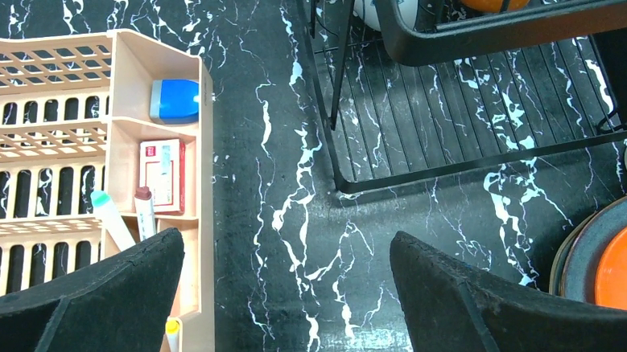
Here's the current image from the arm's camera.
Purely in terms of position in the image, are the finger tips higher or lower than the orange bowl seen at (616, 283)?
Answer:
The finger tips are higher in the image.
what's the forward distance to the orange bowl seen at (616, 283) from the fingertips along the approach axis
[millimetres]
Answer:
50 mm forward.
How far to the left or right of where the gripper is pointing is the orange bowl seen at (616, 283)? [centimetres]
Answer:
Should be 28.2 cm to the right.
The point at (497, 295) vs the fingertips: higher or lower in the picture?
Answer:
In the picture, the point at (497, 295) appears lower than the fingertips.
